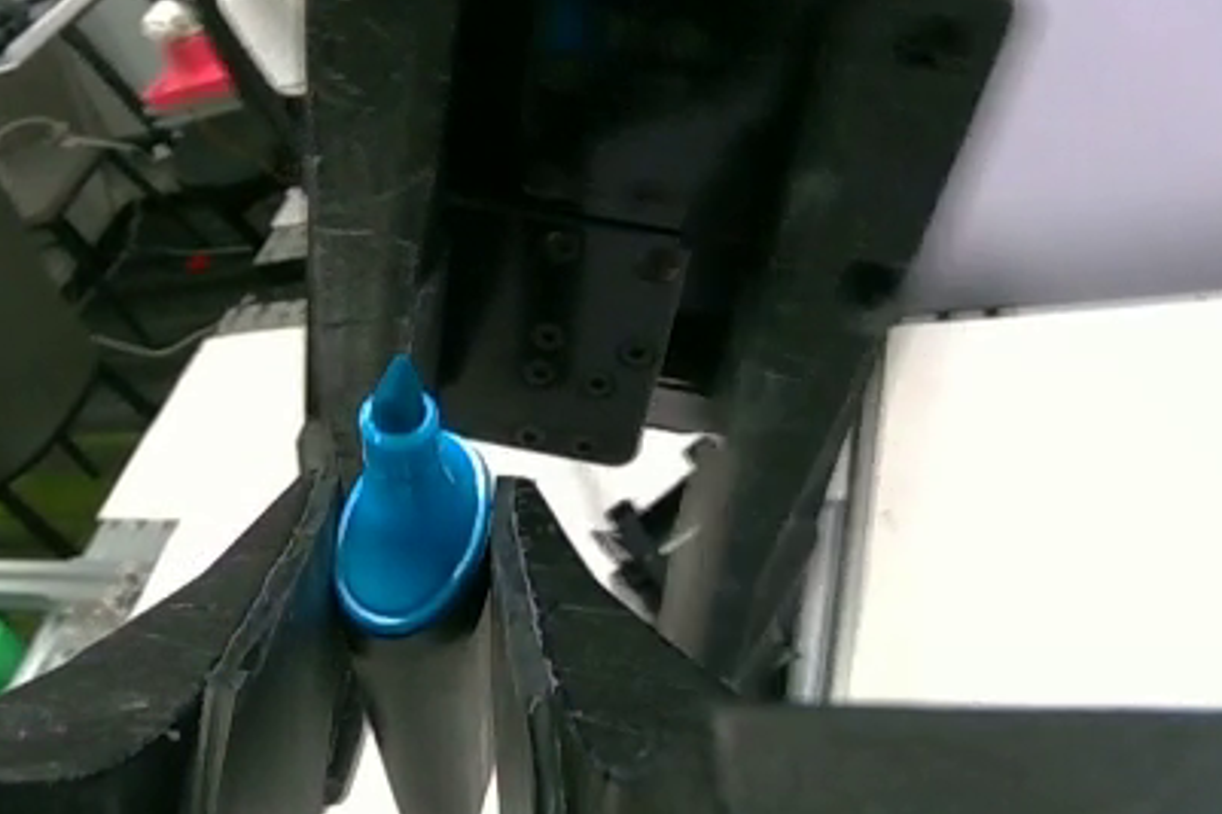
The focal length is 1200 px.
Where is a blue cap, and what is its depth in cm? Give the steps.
Position in the image: (419, 504)
Opposite edges: (355, 490), (487, 514)
Span in pixels = √((487 − 355)² + (514 − 490)²) = 134 px
True span ≈ 1.4 cm
Depth = focal length × true span / span in pixels = 1200 × 1.4 / 134 = 12.5 cm
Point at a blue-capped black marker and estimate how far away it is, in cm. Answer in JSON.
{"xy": [412, 583], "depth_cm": 10.4}
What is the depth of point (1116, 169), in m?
0.704
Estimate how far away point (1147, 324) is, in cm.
69.8
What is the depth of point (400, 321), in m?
0.170
